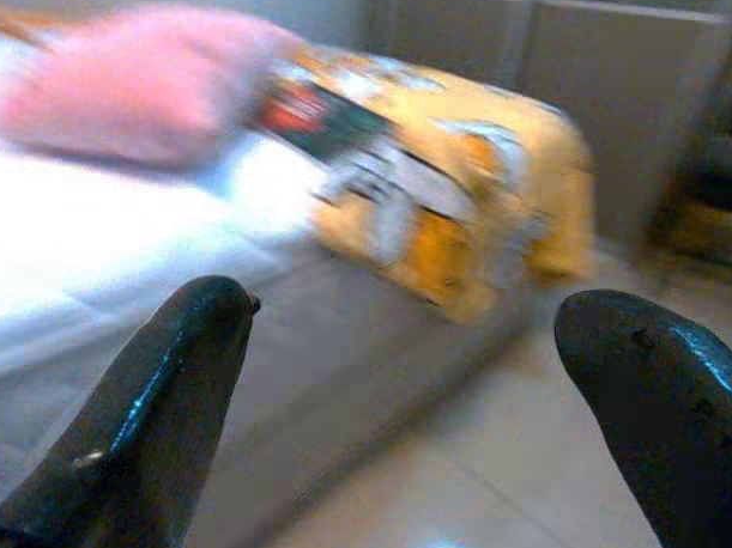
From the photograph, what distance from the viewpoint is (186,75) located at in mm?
508

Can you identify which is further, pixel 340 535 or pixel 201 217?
pixel 340 535

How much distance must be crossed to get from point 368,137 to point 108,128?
315 millimetres

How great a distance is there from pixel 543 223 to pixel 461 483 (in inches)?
21.06

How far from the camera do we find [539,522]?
81.9cm

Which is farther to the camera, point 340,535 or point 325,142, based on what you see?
point 340,535

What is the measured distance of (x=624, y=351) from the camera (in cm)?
7.9

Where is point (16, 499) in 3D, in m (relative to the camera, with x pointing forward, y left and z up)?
(0.053, 0.037, -0.024)

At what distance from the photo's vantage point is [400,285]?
69.5 cm

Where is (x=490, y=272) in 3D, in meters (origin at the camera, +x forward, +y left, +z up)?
(0.849, -0.218, 0.003)

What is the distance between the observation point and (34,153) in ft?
1.795

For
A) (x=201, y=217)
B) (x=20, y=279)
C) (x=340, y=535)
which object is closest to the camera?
(x=20, y=279)

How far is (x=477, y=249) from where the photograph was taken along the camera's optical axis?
732 millimetres

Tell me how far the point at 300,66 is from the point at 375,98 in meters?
0.167

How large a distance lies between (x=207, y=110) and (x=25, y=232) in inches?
7.91

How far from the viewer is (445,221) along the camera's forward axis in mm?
682

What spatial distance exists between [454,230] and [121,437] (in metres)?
0.651

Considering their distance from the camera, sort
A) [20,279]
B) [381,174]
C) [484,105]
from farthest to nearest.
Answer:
1. [484,105]
2. [381,174]
3. [20,279]

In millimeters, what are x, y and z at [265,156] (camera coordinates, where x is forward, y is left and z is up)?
(622, 129, 151)

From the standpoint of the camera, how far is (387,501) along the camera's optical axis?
0.830m

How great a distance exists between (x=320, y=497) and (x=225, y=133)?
0.616 meters

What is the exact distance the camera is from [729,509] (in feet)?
0.203
